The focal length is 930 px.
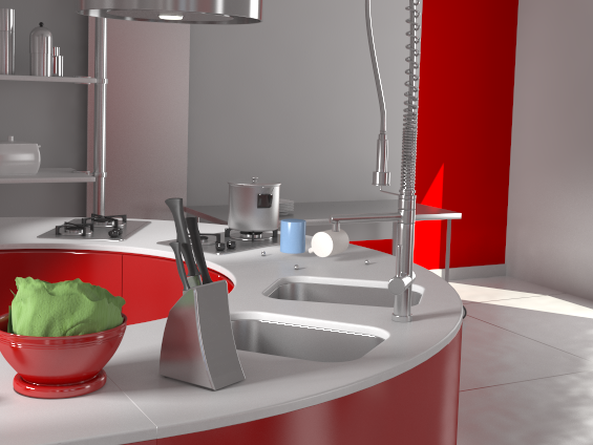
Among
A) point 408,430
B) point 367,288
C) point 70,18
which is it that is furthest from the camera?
point 70,18

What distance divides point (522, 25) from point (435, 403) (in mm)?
5530

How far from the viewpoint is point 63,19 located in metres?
5.26

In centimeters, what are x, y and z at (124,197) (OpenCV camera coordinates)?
(-100, -15, 549)

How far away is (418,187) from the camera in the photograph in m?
6.86

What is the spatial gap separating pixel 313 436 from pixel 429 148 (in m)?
5.35

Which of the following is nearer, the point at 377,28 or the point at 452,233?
the point at 377,28

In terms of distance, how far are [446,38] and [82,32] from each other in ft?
9.09

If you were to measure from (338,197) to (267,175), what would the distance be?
552 mm

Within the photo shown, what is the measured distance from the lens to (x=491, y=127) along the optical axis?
279 inches

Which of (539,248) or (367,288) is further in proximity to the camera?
(539,248)

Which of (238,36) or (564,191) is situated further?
(564,191)

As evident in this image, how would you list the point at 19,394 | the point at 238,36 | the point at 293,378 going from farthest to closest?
1. the point at 238,36
2. the point at 293,378
3. the point at 19,394

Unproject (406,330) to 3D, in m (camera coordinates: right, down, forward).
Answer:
(0.25, 0.24, 2.13)

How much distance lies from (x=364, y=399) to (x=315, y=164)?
4395 mm

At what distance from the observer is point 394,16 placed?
6217 millimetres

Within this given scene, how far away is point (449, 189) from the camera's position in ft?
22.9

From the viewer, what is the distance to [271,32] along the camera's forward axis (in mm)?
5832

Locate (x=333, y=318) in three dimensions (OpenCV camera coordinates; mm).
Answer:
(88, 226, 2216)

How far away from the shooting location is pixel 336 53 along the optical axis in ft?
19.9

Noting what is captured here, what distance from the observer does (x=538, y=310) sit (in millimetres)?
6186

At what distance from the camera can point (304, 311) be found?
228 centimetres

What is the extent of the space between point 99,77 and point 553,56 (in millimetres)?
3427
